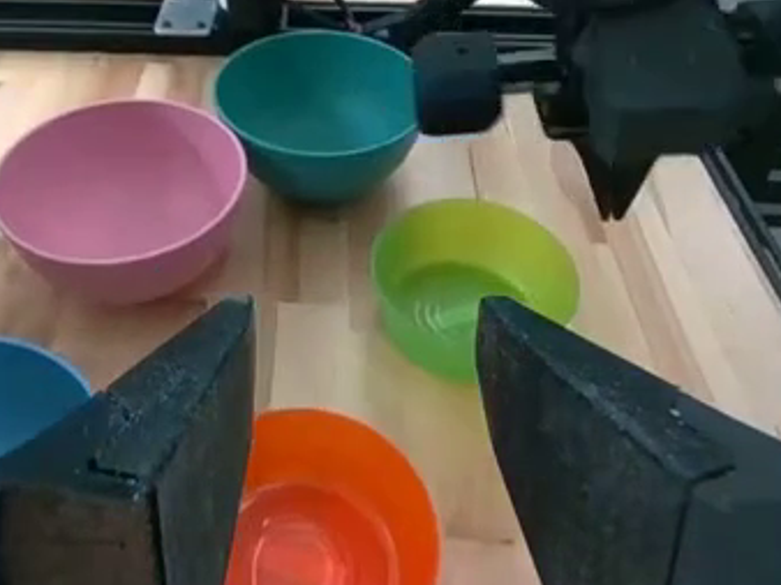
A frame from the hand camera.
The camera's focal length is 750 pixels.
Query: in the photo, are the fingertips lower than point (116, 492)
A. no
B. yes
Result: A.
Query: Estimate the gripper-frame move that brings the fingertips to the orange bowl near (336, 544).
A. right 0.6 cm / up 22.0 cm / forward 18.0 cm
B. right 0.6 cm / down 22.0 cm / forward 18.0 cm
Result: B.
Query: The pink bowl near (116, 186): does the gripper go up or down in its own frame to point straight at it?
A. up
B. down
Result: B.
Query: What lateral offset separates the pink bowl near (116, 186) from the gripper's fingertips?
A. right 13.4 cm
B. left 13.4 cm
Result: B.
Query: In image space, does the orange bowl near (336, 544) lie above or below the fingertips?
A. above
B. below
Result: B.
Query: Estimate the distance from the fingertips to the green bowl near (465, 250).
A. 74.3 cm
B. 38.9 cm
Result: B.
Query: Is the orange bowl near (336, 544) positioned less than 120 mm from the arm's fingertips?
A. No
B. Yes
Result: A.
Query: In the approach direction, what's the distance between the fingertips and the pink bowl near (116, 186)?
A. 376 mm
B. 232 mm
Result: A.
